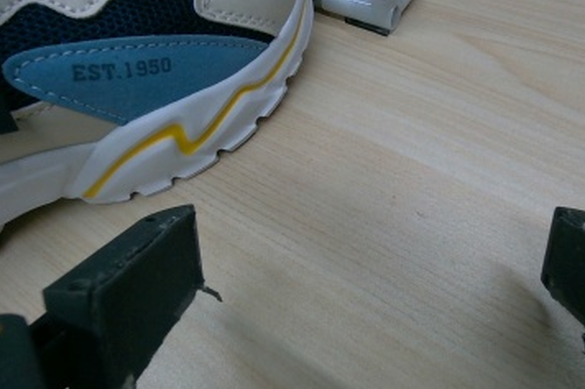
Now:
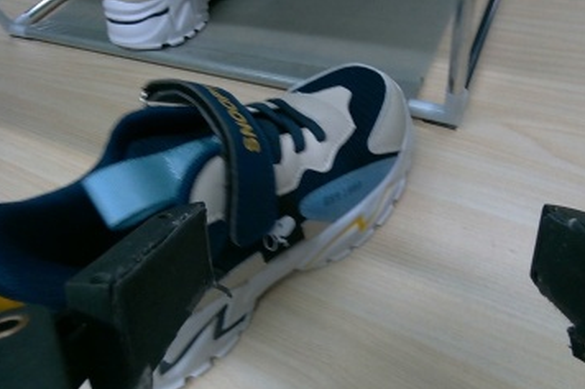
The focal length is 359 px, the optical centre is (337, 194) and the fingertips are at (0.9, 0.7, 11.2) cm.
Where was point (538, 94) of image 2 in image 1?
[518, 3]
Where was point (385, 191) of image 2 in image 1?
[235, 94]
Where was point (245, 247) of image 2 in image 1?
out of view
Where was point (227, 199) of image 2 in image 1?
out of view
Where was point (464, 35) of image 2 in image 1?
out of view
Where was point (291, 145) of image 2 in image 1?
out of view
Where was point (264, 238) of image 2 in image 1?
out of view
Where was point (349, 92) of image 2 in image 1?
out of view
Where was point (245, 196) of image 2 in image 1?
out of view
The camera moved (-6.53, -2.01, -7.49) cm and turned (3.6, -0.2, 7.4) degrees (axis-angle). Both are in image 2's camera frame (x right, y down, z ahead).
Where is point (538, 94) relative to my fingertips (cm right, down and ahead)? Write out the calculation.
Same point in image 1: (518, 3)
Lens distortion: small
Corrected for the turn = (518, 3) rotated by (-3.6, 0.2, -7.4) degrees = (490, 10)
Shift in y = 10 - 94 = -84 px
Pixels from centre = 10 - 194 = -184 px
Depth = (focal length × move down - pixels from centre × move ahead) / shift = (359 × (-2.01) - (-184) × (-7.49)) / (-84) = (-721.59 - 1378.16) / (-84) = -2099.75 / (-84) = 25.0 cm
Right of the camera ≈ 14.1 cm
Down from the camera ≈ -7.1 cm
From the fingertips = (right, down, depth) - fingertips = (14.1, -7.1, 25.0) - (0.9, 0.7, 11.2) = (13.2, -7.8, 13.8) cm
Would closing now pinch that exact spot? no
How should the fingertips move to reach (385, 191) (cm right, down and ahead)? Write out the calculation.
Same point in image 1: (235, 94)
Lens distortion: small
Corrected for the turn = (235, 94) rotated by (-3.6, 0.2, -7.4) degrees = (227, 132)
Shift in x = 227 - 385 = -158 px
Pixels from centre = 227 - 337 = -110 px
Depth = (focal length × move right - pixels from centre × move ahead) / shift = (359 × (-6.53) - (-110) × (-7.49)) / (-158) = (-2344.27 - 823.9) / (-158) = -3168.17 / (-158) = 20.1 cm
Right of the camera = (x - centre x) × depth / focal length = (385 - 337) × 20.1 / 359 = 2.7 cm
Down from the camera = (y - centre y) × depth / focal length = (191 - 194) × 20.1 / 359 = -0.2 cm
From the fingertips = (right, down, depth) - fingertips = (2.7, -0.2, 20.1) - (0.9, 0.7, 11.2) = (1.8, -0.9, 8.9) cm
Would closing now pinch that exact spot? no
